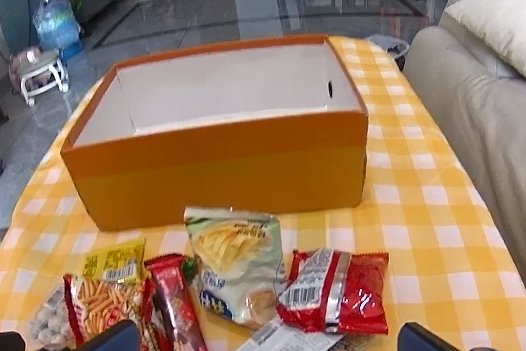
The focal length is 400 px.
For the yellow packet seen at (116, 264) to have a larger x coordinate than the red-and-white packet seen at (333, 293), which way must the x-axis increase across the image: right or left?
left

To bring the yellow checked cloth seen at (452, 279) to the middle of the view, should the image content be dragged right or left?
left

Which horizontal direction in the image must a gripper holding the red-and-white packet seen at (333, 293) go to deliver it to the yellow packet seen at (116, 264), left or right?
left

